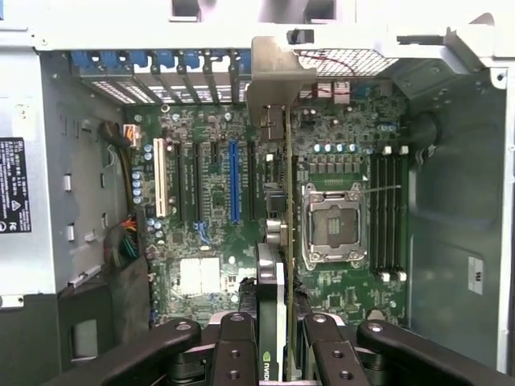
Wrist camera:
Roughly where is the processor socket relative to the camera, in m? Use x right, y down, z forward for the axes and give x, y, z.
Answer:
(0.090, 0.028, 0.372)
